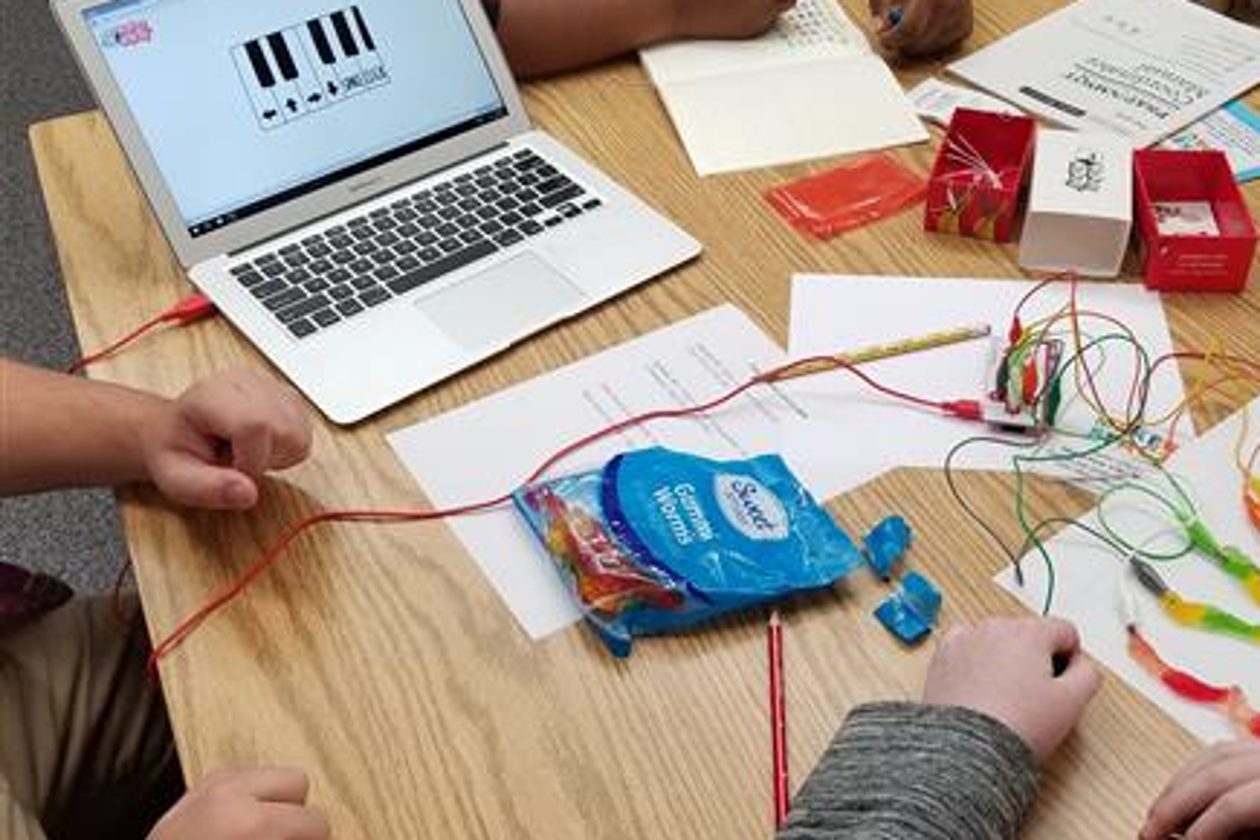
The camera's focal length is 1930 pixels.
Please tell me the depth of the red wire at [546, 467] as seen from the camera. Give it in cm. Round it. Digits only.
125
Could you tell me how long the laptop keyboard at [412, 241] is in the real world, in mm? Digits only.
244
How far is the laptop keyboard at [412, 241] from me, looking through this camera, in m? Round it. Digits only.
1.40
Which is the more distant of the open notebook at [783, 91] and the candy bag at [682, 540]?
open notebook
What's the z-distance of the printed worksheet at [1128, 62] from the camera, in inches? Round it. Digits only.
65
